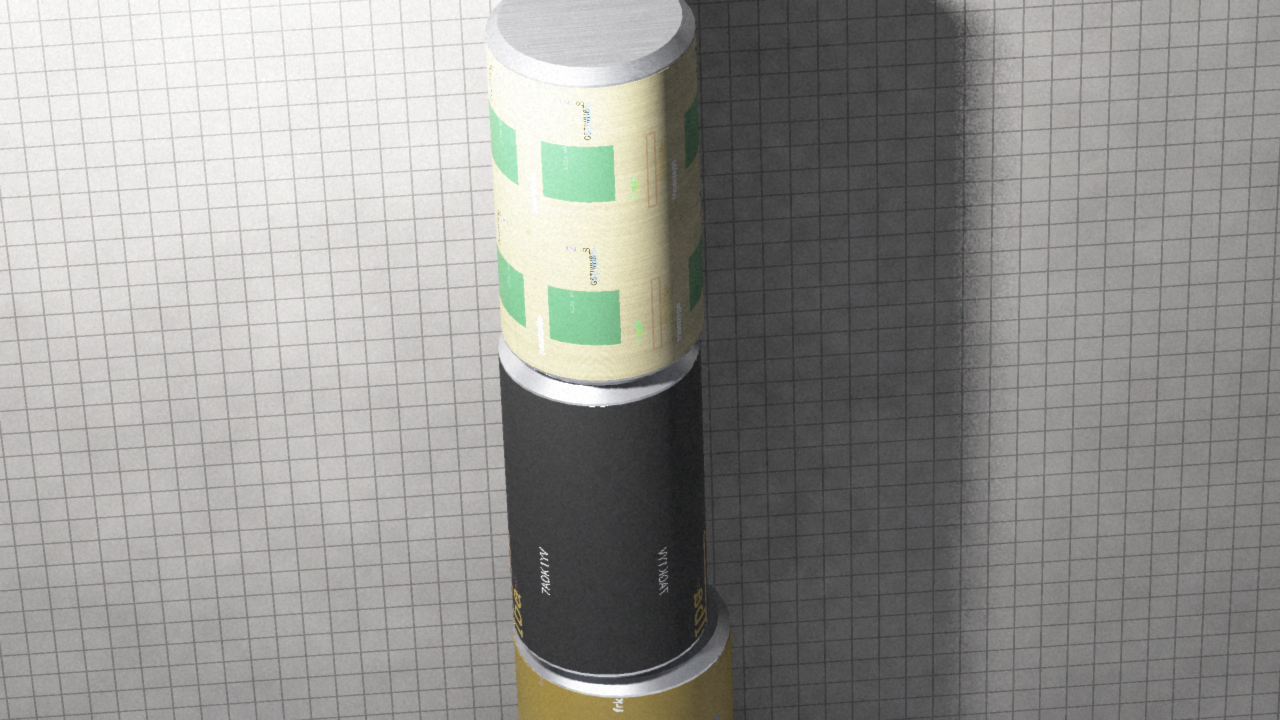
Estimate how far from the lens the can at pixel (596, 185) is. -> 166 cm.
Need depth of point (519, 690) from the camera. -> 181 cm.
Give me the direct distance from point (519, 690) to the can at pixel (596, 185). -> 23 cm.
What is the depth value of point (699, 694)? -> 179 cm.
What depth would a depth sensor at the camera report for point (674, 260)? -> 169 cm.
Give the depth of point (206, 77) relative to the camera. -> 175 cm.
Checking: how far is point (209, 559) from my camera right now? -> 187 cm.
